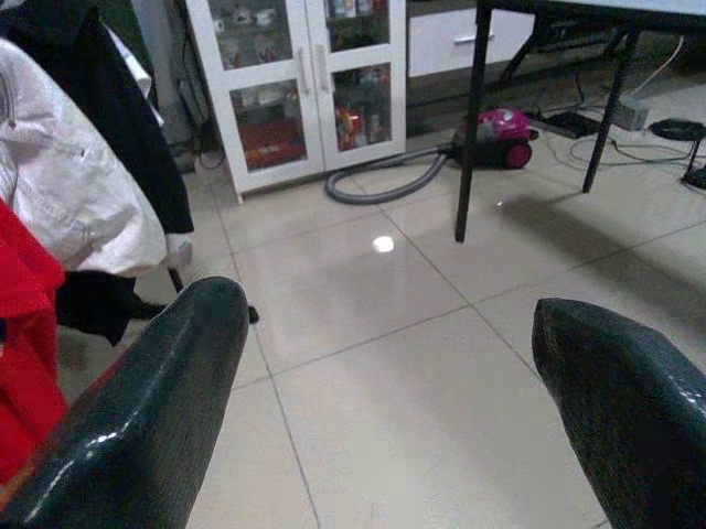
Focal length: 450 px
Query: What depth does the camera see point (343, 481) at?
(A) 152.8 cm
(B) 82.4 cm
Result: B
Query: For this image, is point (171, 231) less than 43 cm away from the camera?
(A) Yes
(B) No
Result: B
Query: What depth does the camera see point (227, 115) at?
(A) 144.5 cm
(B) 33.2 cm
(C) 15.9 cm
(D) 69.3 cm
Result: A
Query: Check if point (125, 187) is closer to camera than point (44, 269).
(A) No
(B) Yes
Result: A
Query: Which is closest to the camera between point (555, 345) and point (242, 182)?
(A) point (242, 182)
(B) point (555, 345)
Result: B
